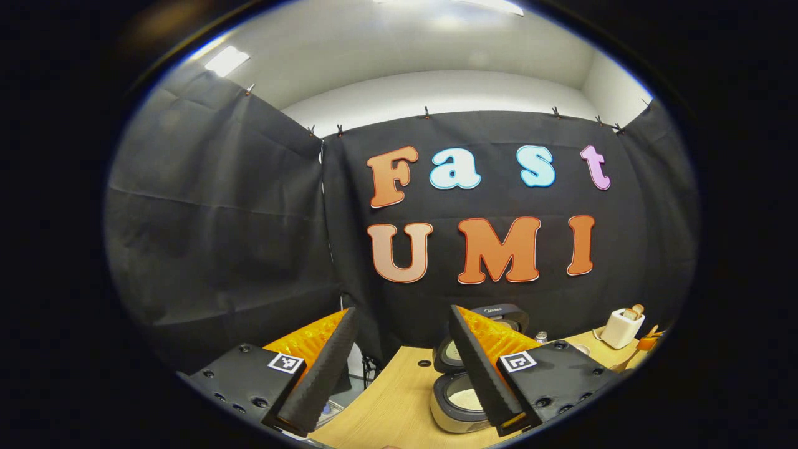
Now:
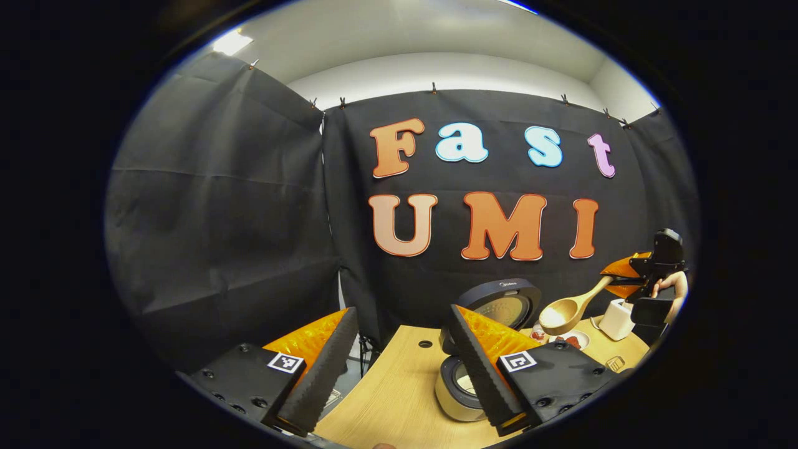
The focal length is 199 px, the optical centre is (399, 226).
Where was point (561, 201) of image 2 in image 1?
[556, 221]
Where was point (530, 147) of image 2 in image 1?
[522, 168]
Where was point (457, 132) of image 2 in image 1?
[450, 158]
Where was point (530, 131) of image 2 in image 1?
[521, 152]
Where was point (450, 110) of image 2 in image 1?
[442, 135]
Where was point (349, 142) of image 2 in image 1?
[347, 171]
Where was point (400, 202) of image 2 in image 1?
[397, 231]
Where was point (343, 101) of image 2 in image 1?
[340, 128]
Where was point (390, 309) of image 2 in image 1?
[392, 332]
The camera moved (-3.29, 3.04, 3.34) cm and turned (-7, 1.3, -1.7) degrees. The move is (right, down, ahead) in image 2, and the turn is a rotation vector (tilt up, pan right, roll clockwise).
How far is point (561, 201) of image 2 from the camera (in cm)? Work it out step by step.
Match in image 1: (556, 221)
Lens distortion: too large to triangulate
Depth: about 64.3 cm
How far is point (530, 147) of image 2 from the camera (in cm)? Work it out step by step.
Match in image 1: (522, 168)
Lens distortion: too large to triangulate
Depth: about 68.0 cm
